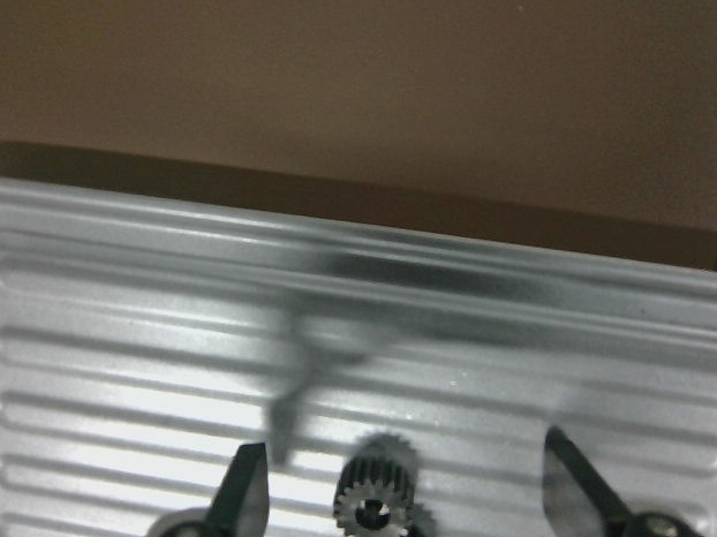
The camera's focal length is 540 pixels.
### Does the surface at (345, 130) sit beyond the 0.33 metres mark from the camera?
no

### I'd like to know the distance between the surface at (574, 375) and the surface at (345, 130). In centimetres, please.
8.9

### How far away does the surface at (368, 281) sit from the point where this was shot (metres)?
0.144

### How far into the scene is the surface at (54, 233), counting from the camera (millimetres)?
149

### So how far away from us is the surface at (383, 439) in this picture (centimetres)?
15.1

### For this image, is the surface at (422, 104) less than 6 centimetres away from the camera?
no

